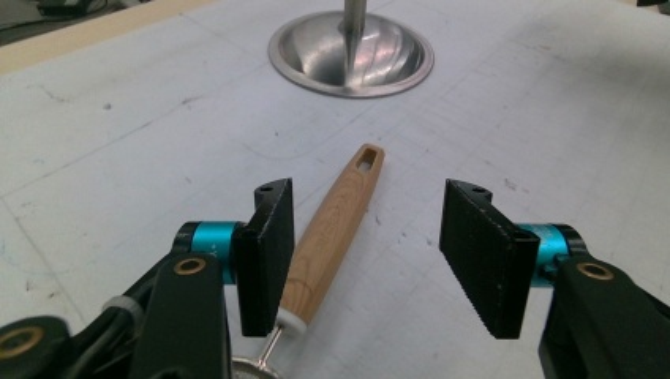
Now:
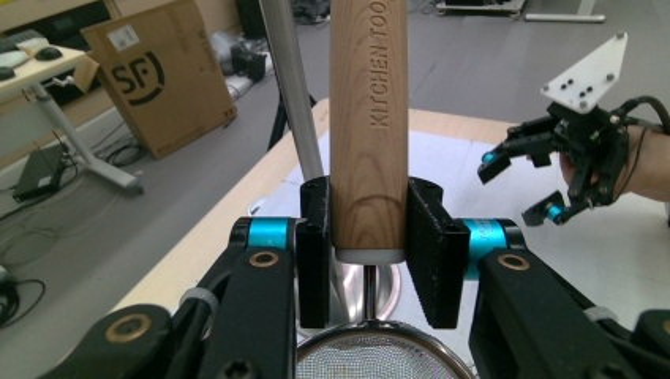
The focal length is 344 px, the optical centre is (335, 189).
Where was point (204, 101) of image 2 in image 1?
out of view
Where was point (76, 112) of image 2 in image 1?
out of view
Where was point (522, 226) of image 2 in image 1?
[610, 63]
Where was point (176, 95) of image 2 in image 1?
out of view
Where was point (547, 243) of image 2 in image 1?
[640, 84]
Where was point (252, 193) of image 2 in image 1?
out of view
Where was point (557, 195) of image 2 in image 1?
out of view
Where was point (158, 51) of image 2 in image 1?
out of view
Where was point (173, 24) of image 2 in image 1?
out of view
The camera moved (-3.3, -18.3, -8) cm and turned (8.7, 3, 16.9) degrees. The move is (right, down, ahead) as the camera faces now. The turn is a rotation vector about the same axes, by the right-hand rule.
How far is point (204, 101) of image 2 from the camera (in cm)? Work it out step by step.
Match in image 1: out of view, so can't triangulate
Estimated depth: about 177.5 cm
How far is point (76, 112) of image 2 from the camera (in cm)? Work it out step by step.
Match in image 1: out of view, so can't triangulate
Estimated depth: about 206.3 cm
